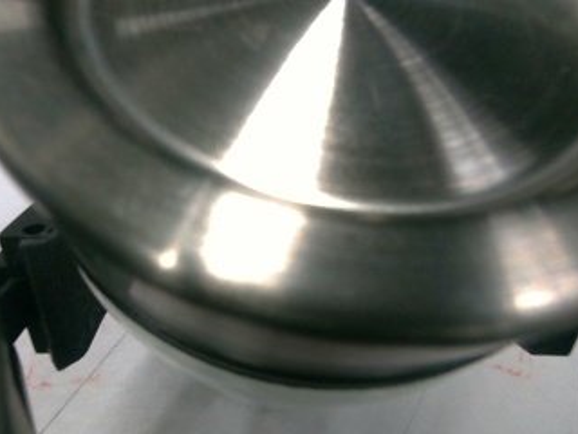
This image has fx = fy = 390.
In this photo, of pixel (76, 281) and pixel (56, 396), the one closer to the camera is pixel (76, 281).
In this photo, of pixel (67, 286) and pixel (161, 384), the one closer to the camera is pixel (67, 286).
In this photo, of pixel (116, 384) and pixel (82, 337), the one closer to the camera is pixel (82, 337).
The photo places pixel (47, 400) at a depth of five inches.
